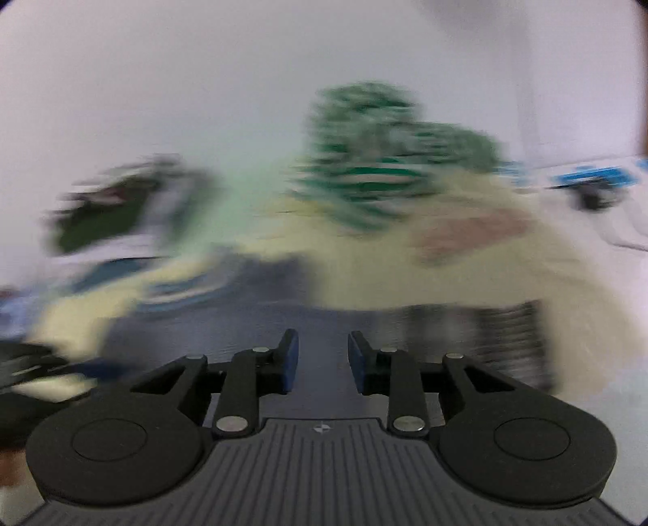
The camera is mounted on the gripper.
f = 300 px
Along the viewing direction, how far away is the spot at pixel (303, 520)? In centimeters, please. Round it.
about 3 centimeters
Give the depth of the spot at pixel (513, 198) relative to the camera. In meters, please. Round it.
about 0.27 meters
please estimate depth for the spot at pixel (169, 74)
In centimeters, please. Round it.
about 40 centimeters
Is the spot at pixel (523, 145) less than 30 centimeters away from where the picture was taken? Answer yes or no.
no
